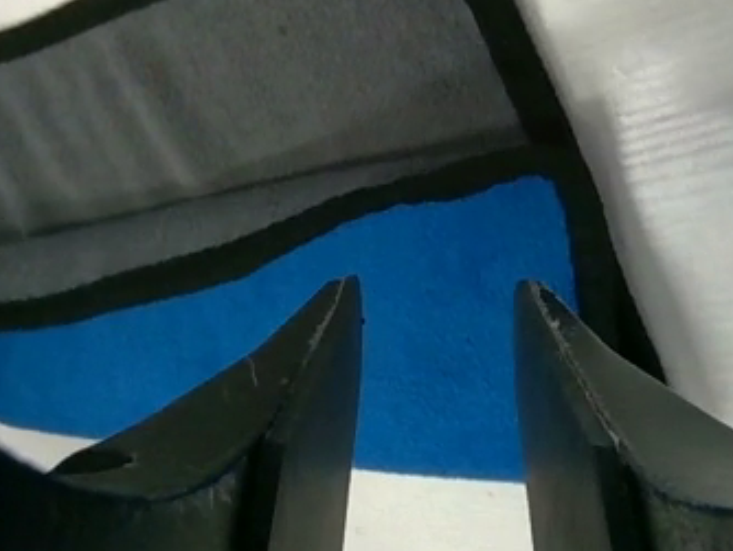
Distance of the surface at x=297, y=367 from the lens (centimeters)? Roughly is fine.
10 cm.
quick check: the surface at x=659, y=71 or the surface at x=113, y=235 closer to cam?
The surface at x=659, y=71.
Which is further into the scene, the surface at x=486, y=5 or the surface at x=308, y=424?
The surface at x=486, y=5.
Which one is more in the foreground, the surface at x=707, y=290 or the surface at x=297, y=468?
The surface at x=297, y=468.
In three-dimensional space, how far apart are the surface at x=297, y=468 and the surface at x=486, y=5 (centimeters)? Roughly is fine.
12 cm.
